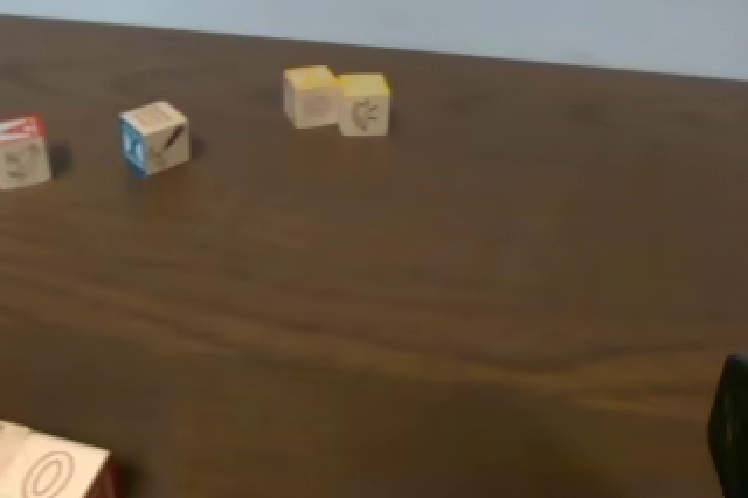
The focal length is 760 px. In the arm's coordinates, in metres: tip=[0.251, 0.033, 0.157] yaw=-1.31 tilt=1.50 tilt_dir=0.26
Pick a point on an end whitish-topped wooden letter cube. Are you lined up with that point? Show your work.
End whitish-topped wooden letter cube: pixel (12, 136)
Spot straight below the gripper: below the image
Error right in the image: about -0.170 m
Error up in the image: about 0.301 m
Image right, in the arm's axes = (cos(yaw), sin(yaw)) = (cos(-1.31), sin(-1.31)) = (0.258, -0.966)
Image up, in the arm's axes = (-sin(yaw), cos(yaw)) = (0.966, 0.258)
Move = error right * image right + error up * image up = -0.170 * (0.258, -0.966) + 0.301 * (0.966, 0.258) = (0.247, 0.242) m
Target = tip + move = (0.251, 0.033) + (0.247, 0.242) = (0.498, 0.275) m
Length of the move = sqrt(0.247^2 + 0.242^2) = 0.346 m
Lined up (within 0.02 m)? 0.346 >= 0.02, so no
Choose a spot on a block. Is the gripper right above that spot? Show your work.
Block: pixel (153, 125)
Spot straight below the gripper: below the image
Error right in the image: about -0.097 m
Error up in the image: about 0.321 m
Image right, in the arm's axes = (cos(yaw), sin(yaw)) = (cos(-1.31), sin(-1.31)) = (0.258, -0.966)
Image up, in the arm's axes = (-sin(yaw), cos(yaw)) = (0.966, 0.258)
Move = error right * image right + error up * image up = -0.097 * (0.258, -0.966) + 0.321 * (0.966, 0.258) = (0.285, 0.177) m
Target = tip + move = (0.251, 0.033) + (0.285, 0.177) = (0.536, 0.210) m
Length of the move = sqrt(0.285^2 + 0.177^2) = 0.335 m
Lined up (within 0.02 m)? 0.335 >= 0.02, so no
